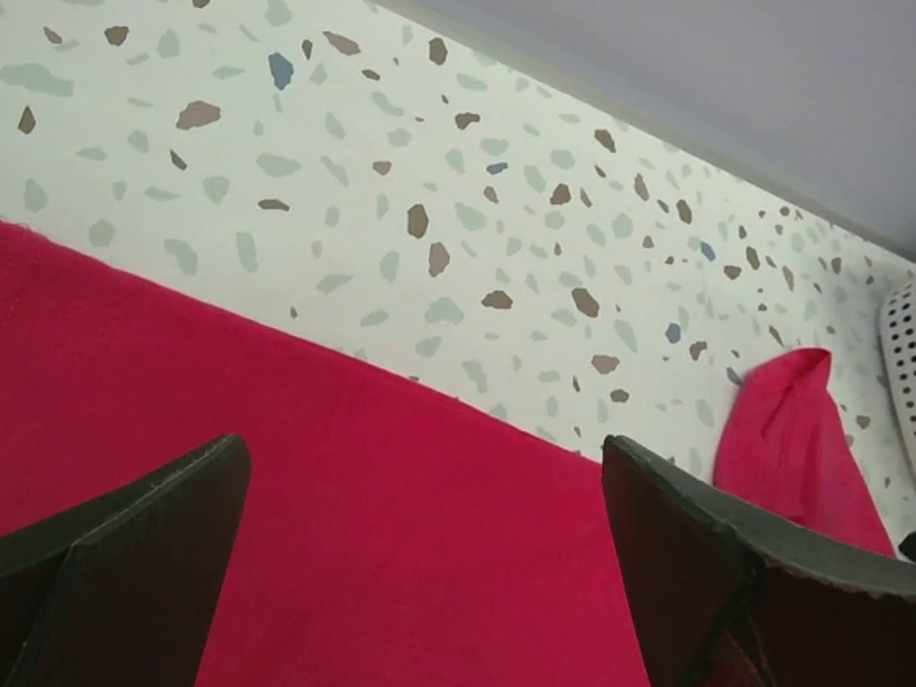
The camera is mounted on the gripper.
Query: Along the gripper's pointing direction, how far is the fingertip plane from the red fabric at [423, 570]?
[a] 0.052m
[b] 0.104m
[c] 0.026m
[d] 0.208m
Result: c
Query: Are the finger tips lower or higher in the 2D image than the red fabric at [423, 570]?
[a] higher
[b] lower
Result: a
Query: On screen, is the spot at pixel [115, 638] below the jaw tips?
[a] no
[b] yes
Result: b
